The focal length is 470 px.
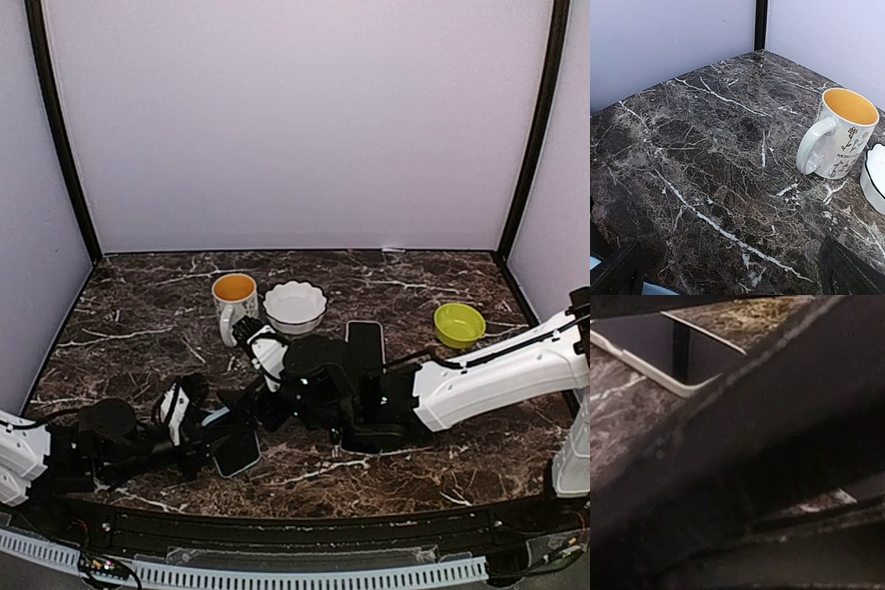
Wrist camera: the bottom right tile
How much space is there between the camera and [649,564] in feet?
0.178

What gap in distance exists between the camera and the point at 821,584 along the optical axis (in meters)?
0.062

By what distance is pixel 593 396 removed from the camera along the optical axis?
355mm

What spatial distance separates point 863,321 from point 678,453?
0.071 ft

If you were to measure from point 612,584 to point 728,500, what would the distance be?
2.3 cm

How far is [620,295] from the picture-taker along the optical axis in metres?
0.134

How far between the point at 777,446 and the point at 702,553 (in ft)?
0.099

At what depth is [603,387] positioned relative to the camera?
36.3 cm

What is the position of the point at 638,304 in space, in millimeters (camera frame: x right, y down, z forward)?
(-30, -42, 137)

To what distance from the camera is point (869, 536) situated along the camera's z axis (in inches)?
2.66

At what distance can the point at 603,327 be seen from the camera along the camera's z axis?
0.412 meters

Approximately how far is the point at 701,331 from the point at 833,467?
39.0 centimetres

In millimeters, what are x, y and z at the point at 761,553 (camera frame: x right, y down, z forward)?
(3, 16, 65)

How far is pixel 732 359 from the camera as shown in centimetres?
38.3

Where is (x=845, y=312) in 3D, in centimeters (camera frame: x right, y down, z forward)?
(1.0, -1.2, 4.0)

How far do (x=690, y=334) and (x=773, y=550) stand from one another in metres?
0.365

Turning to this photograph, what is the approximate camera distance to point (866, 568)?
64 millimetres
